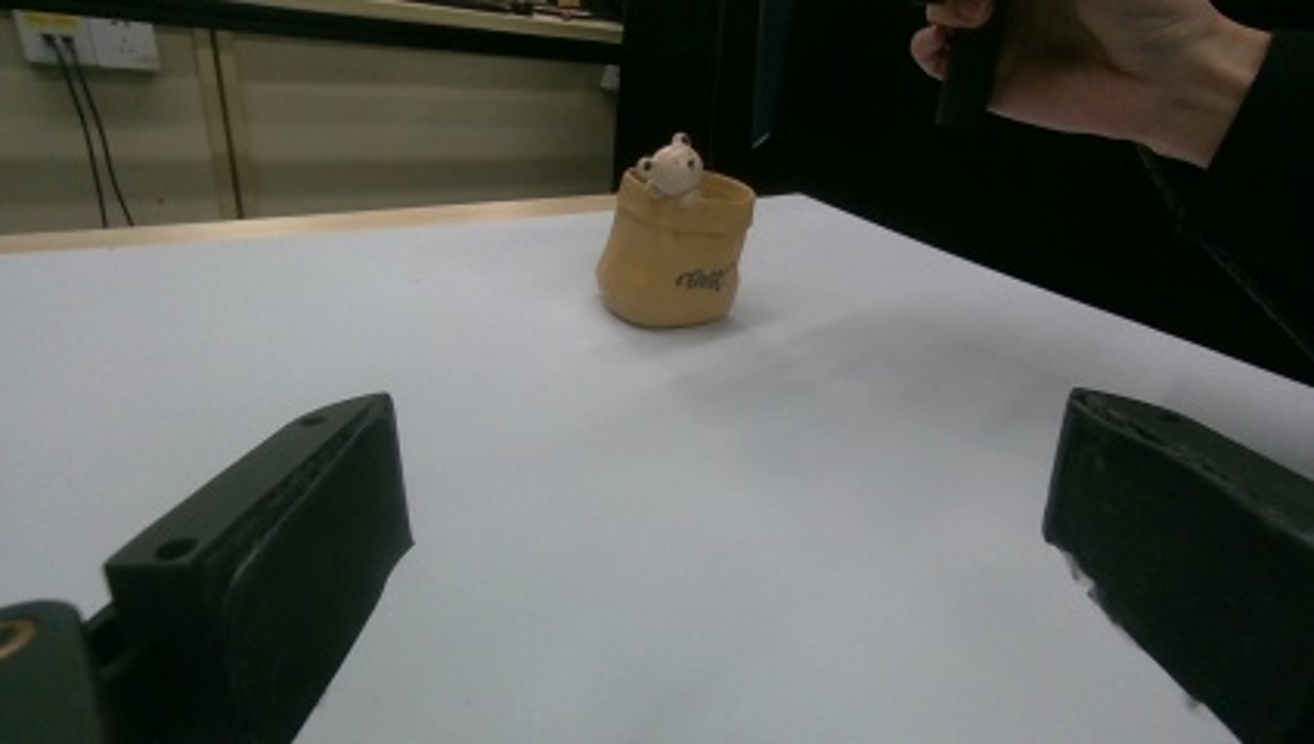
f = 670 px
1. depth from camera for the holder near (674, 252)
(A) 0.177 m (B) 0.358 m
B
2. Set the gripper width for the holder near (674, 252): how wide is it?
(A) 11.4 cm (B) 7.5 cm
B
